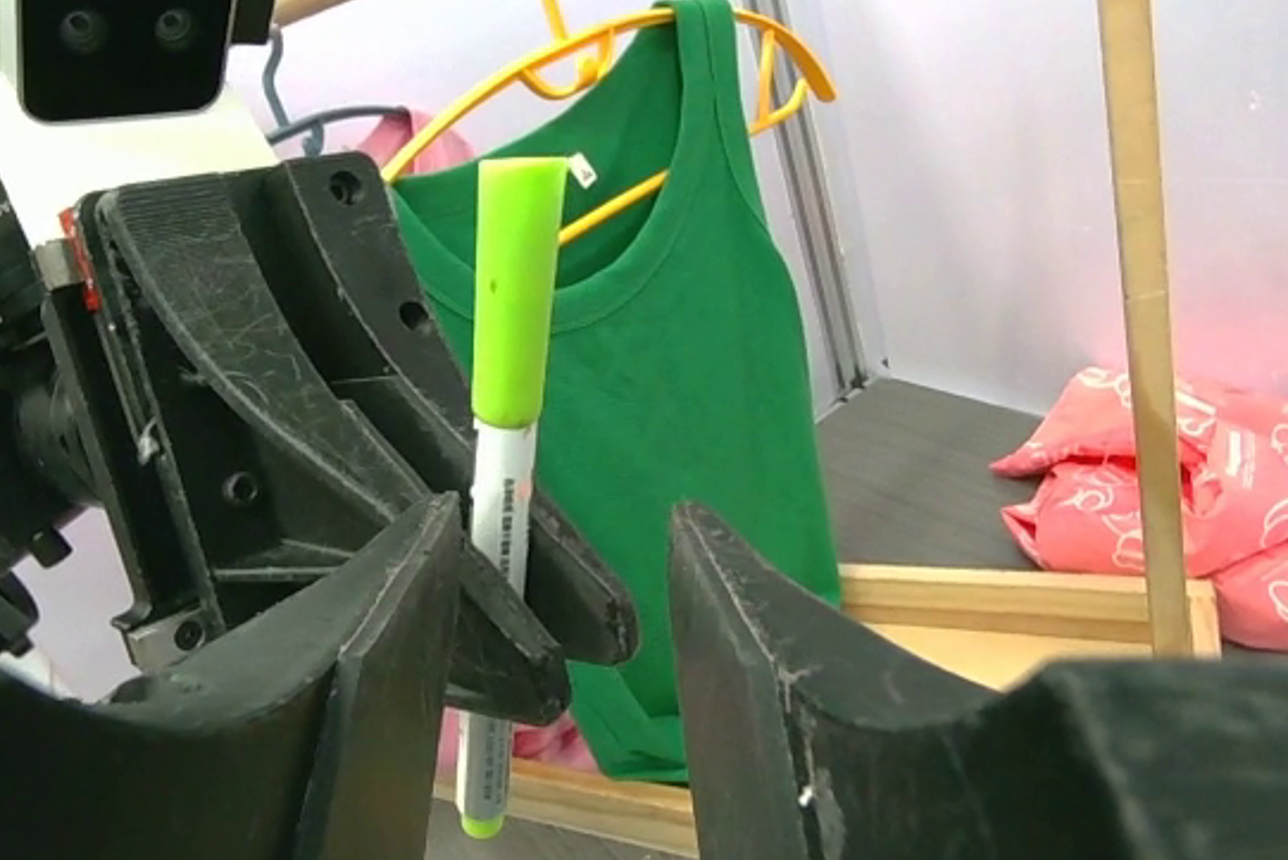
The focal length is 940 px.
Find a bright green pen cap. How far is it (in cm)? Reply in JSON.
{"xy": [522, 191], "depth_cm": 12.4}
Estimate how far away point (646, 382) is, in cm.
53.6
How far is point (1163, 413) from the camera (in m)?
0.416
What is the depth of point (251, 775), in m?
0.055
